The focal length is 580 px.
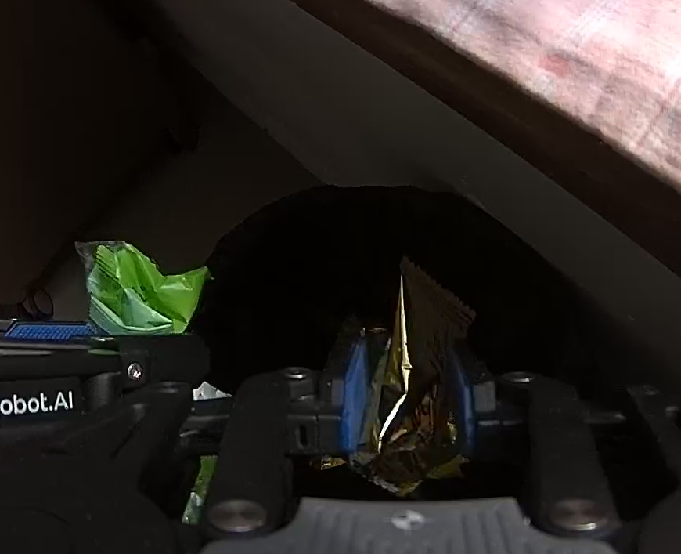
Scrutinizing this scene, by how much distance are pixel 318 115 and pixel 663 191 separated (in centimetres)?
42.7

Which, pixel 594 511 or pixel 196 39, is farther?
pixel 196 39

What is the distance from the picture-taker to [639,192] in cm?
9.7

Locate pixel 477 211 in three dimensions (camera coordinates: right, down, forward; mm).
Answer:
(85, -40, 357)

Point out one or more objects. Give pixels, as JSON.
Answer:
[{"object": "gold foil wrapper", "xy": [412, 381]}]

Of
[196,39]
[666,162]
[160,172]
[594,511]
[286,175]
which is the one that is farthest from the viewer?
[160,172]

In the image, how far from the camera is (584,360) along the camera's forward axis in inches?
12.41

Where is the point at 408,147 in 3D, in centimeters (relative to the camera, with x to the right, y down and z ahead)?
(4.3, -8.2, 36.2)

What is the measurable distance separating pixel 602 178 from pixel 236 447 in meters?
0.082

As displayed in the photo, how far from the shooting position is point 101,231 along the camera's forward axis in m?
0.972

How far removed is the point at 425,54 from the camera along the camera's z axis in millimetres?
120

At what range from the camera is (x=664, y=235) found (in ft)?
0.339

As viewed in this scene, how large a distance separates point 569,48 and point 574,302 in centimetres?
25.4

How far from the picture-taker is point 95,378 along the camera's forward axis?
13.4cm

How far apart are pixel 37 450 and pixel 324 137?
496 mm

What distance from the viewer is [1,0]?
0.570 meters

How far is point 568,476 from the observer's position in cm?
6.5

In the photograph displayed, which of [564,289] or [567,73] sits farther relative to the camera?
[564,289]
